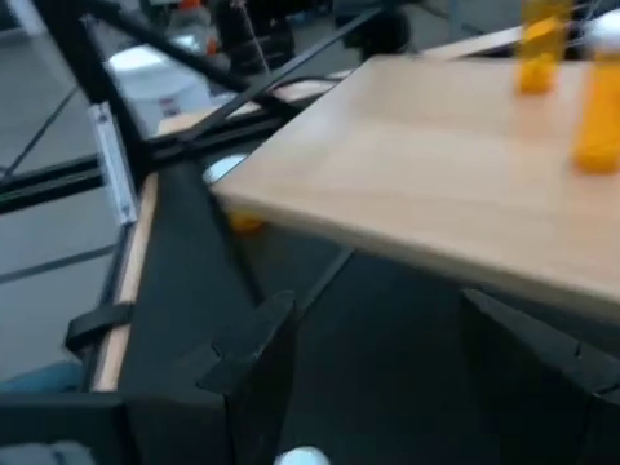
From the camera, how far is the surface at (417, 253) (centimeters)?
17.2 cm
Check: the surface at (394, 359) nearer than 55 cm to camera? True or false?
true
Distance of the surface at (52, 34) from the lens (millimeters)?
472 mm
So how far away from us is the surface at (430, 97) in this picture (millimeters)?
267 mm
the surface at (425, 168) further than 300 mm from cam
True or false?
false
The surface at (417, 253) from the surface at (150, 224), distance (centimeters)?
39.8 cm
